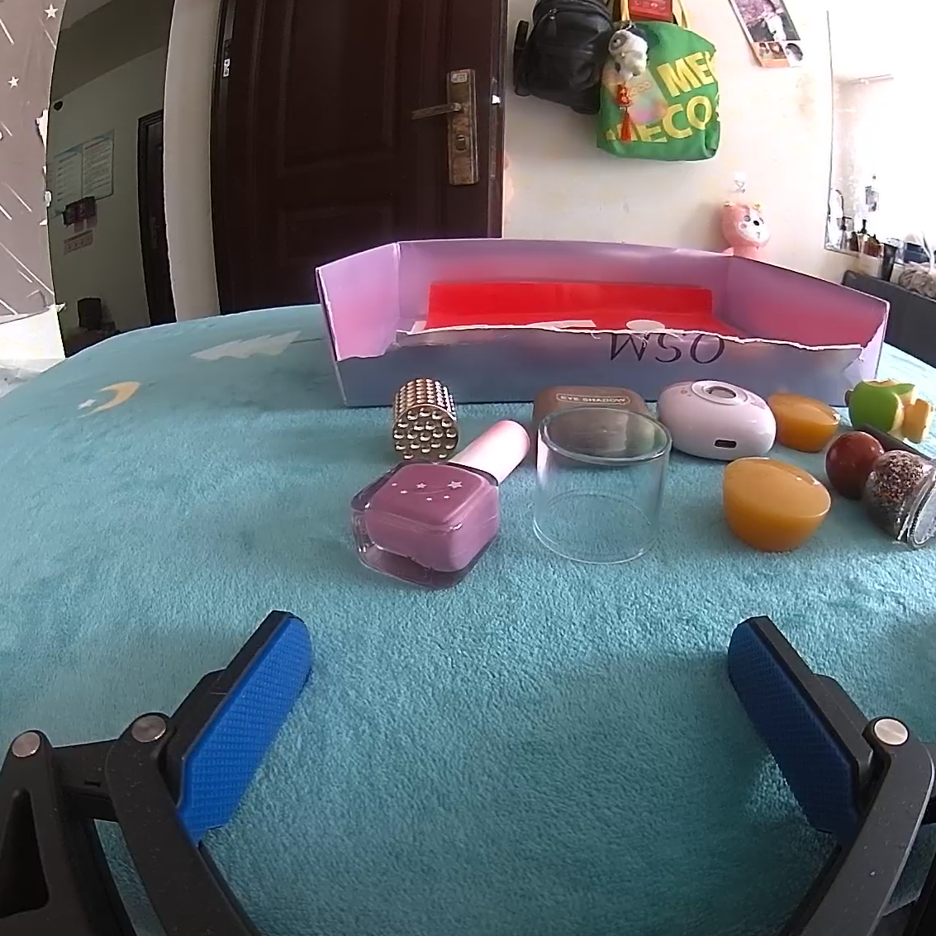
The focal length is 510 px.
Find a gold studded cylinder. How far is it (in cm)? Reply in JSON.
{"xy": [421, 409], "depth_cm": 18.3}
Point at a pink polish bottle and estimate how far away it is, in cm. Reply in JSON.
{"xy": [421, 525], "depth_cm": 12.7}
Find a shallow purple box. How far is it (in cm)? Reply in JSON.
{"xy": [757, 301], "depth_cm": 38.2}
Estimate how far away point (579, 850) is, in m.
0.07
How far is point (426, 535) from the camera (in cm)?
12.6
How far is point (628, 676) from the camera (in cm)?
10.5
